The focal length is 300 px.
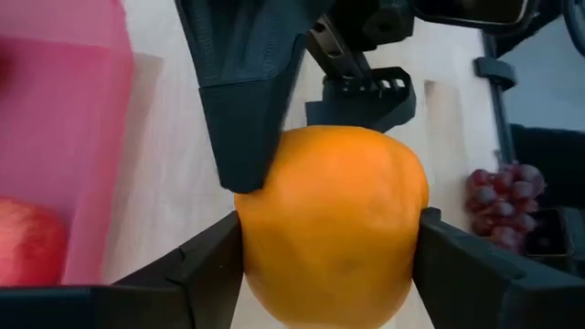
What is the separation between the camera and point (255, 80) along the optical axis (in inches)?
3.06

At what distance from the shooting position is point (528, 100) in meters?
0.36

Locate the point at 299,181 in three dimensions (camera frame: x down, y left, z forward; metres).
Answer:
(0.004, -0.001, 0.085)

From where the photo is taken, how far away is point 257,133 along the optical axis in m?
0.08

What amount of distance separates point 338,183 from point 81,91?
10.66 inches

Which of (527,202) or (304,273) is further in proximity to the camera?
(527,202)

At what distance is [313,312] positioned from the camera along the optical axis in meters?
0.09

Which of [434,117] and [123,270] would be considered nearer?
[123,270]

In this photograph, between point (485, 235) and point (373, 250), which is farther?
point (485, 235)

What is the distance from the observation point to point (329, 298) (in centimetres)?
9.1

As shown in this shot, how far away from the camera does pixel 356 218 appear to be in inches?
3.31

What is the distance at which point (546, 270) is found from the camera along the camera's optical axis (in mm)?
60

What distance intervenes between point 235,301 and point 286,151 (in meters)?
0.05

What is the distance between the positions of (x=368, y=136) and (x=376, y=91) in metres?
0.07

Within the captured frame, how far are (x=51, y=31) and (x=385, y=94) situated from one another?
0.29 meters

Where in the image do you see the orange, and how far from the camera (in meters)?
[335, 225], 0.085 meters

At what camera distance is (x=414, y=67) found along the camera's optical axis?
337 millimetres

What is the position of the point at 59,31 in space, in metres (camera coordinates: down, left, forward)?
(-0.119, 0.205, 0.256)
